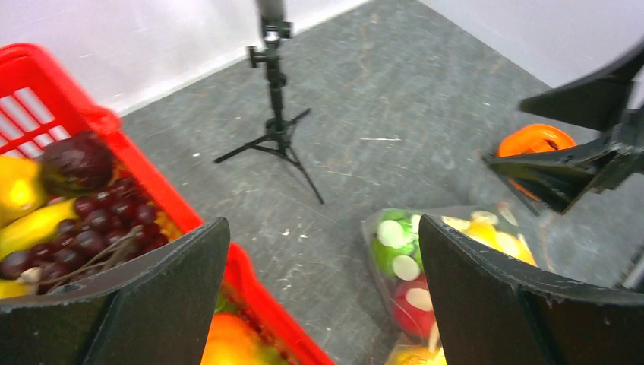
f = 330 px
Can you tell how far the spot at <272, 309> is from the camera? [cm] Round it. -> 20 cm
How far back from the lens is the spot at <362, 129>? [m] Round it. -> 0.58 m
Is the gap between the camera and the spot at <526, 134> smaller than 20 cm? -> no
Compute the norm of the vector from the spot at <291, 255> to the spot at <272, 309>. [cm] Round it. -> 26 cm
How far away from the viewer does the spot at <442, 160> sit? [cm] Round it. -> 55 cm
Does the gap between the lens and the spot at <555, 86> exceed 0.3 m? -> yes
